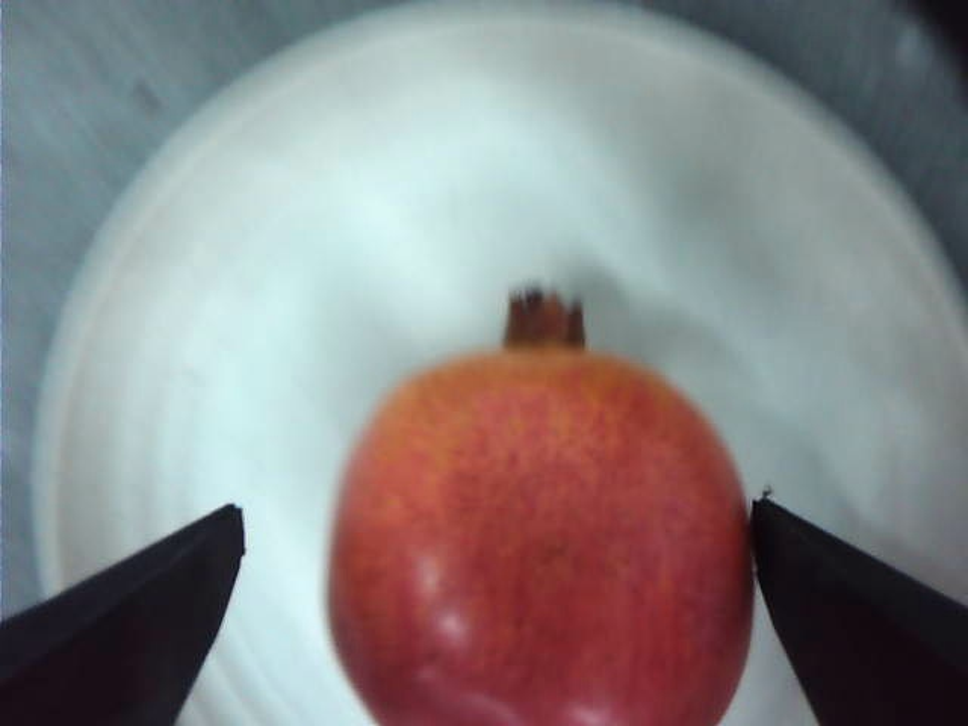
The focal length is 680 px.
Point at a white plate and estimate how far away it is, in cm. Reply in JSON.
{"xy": [330, 235], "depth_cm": 16.8}
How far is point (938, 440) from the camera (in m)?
0.15
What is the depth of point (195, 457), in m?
0.17
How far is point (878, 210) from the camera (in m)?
0.16
